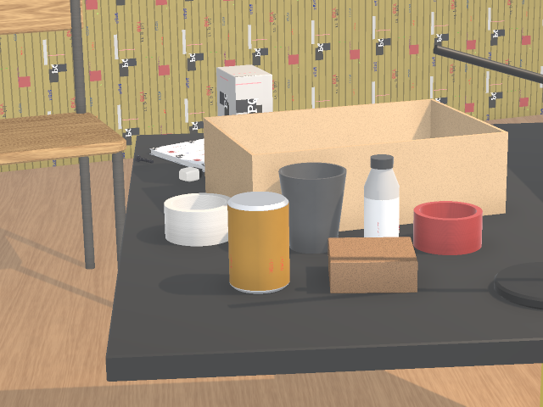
[request] Estimate how far from the lens the bottle located at <381, 198> is.
[reply] 5.5 feet
[request] Find the depth of the can located at <259, 242>.
[reply] 5.1 feet
[request] Tell me the distance between the camera and the cup located at <313, 203>.
[reply] 5.5 feet
[request] Say the depth of pixel <249, 199>.
[reply] 5.1 feet
